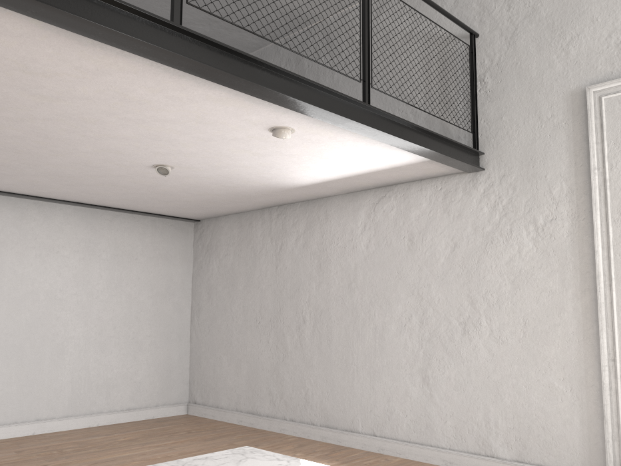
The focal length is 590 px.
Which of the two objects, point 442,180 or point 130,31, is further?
point 442,180

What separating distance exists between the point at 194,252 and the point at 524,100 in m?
4.58

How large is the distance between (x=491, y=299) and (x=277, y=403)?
8.98 feet

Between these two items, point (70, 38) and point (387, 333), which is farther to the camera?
point (387, 333)

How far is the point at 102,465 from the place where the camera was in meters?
4.84

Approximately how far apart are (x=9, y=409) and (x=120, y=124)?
12.2 feet

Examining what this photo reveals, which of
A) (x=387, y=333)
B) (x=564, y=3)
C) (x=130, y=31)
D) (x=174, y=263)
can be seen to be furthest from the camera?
(x=174, y=263)

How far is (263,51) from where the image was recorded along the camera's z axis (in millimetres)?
7148

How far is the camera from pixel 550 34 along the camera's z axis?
184 inches

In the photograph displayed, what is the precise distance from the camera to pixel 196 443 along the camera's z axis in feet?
18.8

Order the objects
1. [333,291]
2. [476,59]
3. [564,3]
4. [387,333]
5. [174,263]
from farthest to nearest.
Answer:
[174,263]
[333,291]
[387,333]
[476,59]
[564,3]

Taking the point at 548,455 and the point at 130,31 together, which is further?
the point at 548,455

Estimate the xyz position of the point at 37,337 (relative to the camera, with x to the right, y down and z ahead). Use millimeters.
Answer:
(-2875, 1105, 6217)

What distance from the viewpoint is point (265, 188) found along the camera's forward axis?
227 inches

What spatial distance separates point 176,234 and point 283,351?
226 centimetres

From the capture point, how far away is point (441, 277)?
16.8ft

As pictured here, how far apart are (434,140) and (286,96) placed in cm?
159

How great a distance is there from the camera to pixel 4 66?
2972mm

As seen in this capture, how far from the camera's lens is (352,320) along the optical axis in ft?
18.9

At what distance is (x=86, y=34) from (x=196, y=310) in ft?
17.4

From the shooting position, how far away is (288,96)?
3.31m

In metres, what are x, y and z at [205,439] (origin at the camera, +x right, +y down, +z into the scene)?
(-1.06, 2.07, 5.91)

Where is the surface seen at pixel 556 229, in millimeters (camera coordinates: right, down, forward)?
(1861, -27, 4464)
